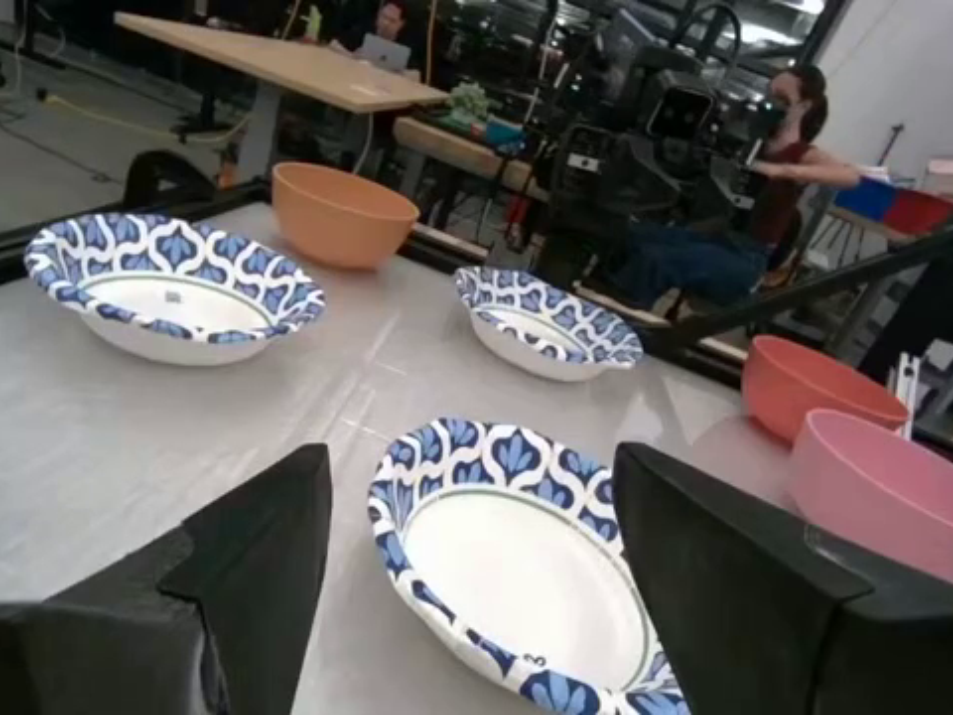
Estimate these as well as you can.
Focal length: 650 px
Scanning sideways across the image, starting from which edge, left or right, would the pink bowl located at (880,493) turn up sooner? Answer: right
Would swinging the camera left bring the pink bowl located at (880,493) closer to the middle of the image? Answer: no
